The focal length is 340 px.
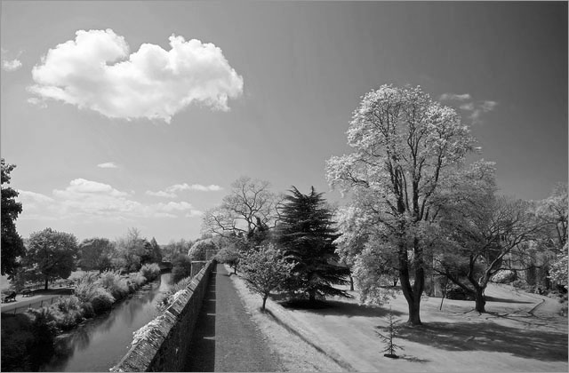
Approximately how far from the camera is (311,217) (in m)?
27.8

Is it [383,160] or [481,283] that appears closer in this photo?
[383,160]

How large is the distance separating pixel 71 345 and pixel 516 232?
103 feet

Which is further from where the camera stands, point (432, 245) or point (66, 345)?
point (66, 345)

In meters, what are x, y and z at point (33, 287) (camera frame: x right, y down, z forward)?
(-31.78, 12.77, 42.41)

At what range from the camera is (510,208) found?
86.4 ft

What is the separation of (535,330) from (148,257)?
7544 centimetres

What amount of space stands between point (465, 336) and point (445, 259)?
3941 millimetres

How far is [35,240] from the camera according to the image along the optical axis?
41125 millimetres

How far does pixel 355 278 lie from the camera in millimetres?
19094

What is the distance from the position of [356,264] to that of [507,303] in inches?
766

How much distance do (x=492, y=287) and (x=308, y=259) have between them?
88.7 feet

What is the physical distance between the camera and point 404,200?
2072cm

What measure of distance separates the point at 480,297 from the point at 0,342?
28.7m

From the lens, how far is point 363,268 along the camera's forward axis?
59.9 feet

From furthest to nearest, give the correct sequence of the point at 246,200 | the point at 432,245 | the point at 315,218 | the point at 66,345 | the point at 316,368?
the point at 246,200 > the point at 315,218 > the point at 66,345 > the point at 432,245 > the point at 316,368

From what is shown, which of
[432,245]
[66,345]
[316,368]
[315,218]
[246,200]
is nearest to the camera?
[316,368]

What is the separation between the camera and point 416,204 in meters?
19.5

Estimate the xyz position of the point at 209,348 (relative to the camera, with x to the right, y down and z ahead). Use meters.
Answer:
(-3.05, 6.60, 13.62)

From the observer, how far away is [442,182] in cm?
1877

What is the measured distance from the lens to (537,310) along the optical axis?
25203 mm

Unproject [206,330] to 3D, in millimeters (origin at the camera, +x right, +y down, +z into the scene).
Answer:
(-3837, 7125, 16531)

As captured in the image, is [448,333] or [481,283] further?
[481,283]
